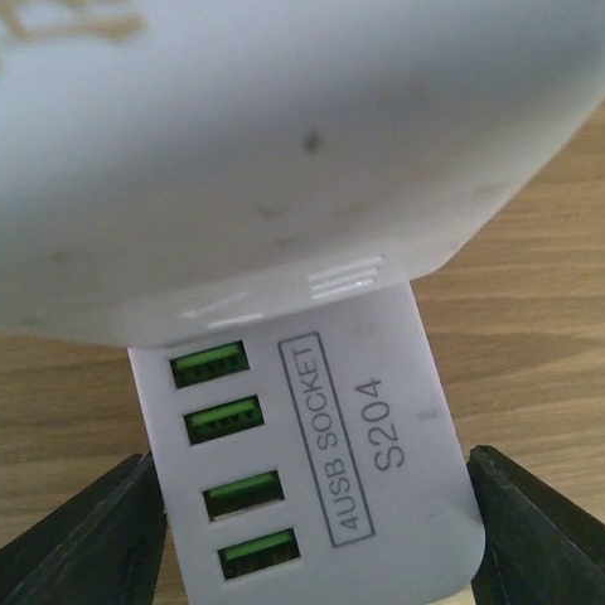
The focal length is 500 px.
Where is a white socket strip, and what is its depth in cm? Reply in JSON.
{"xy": [391, 473], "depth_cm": 8.0}
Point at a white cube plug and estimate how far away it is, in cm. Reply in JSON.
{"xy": [340, 429], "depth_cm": 8.2}
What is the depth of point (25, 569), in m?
0.055
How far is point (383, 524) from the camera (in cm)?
7.9
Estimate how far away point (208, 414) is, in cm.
8.3
